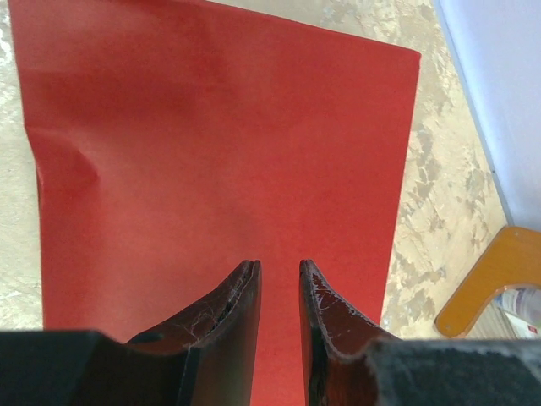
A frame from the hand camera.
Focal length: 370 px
Input: Please report the distance between the lens and the point at (170, 54). Measure in millimetres.
Output: From the lens, the point at (170, 54) is about 210mm away.
Input: I need to know which is nearer the camera, the point at (12, 103) or the point at (457, 372).
Output: Checking the point at (12, 103) against the point at (457, 372), the one with less depth is the point at (457, 372).
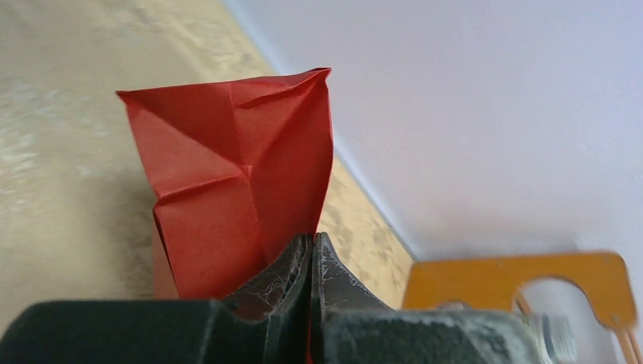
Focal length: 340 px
Input: Please report the distance between the lens and the point at (586, 267). Measure in millimetres.
Output: From the lens, the point at (586, 267) is about 451mm away.
Input: I need to know which is nearer the camera, the point at (397, 40) or the point at (226, 158).
Output: Checking the point at (397, 40) against the point at (226, 158), the one with less depth is the point at (226, 158).
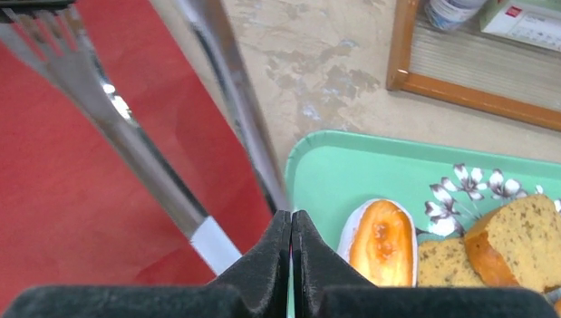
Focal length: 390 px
Input: Please report the distance between the lens and the point at (498, 281). Measure in millimetres.
Output: From the lens, the point at (498, 281) is about 324mm away.
Input: I need to know which is nearer the camera, the point at (428, 67) or the point at (50, 143).
Output: Checking the point at (428, 67) against the point at (50, 143), the one with less depth is the point at (50, 143).
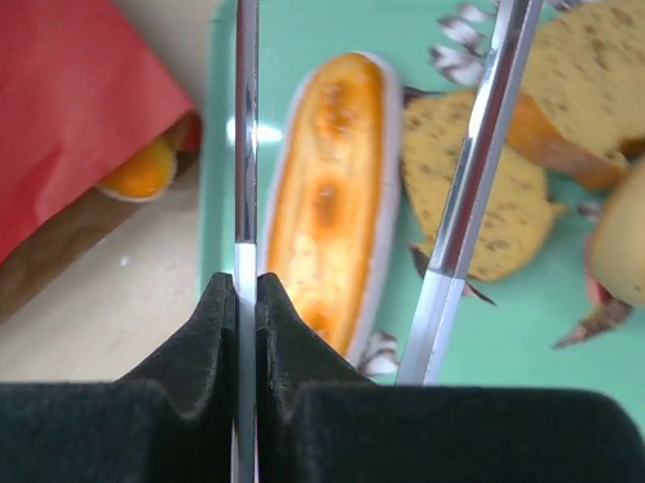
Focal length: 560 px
Input: Please report the distance between the lens and the point at (32, 62). Measure in millimetres.
Output: From the lens, the point at (32, 62) is about 315mm away.
Input: I need to know which is nearer the camera, the point at (348, 248) or the point at (199, 178).
Output: Checking the point at (348, 248) against the point at (199, 178), the one with less depth is the point at (348, 248).
